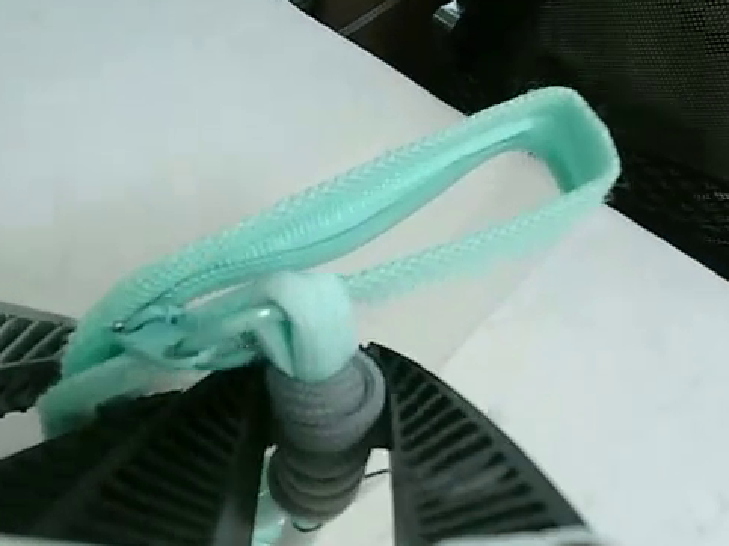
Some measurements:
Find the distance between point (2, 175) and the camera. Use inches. 13.6 inches
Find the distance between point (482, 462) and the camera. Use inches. 3.9 inches
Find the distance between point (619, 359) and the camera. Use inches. 15.0 inches
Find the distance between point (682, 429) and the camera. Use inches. 14.6 inches
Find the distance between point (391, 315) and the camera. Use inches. 14.2 inches
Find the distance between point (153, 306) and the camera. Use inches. 4.3 inches
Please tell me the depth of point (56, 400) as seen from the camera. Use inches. 4.5 inches
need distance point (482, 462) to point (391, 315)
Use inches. 10.3 inches
